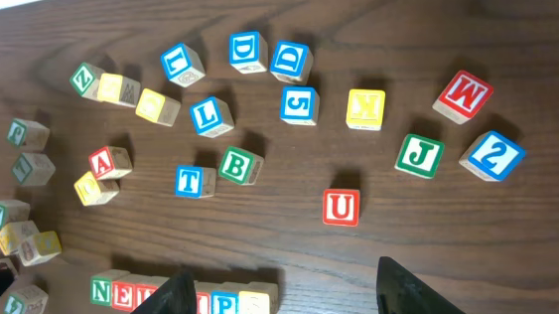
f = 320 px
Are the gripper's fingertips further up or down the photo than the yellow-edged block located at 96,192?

down

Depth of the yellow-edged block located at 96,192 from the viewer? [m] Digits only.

0.361

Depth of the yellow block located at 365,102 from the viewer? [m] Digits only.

0.276

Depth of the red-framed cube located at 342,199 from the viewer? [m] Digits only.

0.281

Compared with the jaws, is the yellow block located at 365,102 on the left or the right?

right

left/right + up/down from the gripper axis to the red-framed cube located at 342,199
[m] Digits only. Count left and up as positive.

(-0.056, -0.067)

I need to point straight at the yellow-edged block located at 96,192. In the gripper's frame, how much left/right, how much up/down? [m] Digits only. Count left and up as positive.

(+0.204, -0.100)

